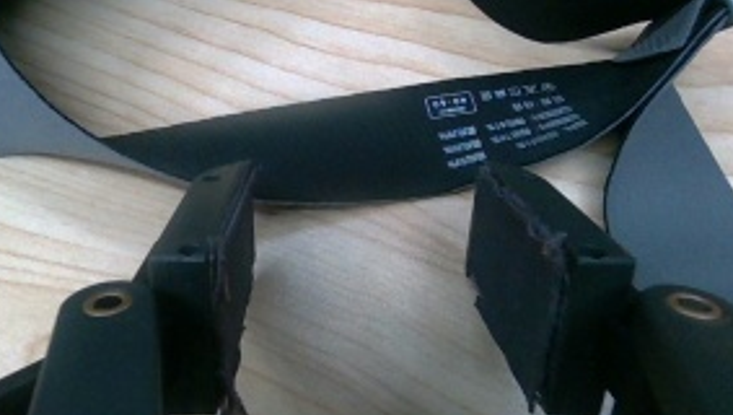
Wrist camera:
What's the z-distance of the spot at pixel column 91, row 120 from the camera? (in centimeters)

Around 12.8cm.

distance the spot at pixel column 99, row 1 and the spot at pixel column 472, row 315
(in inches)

5.0in

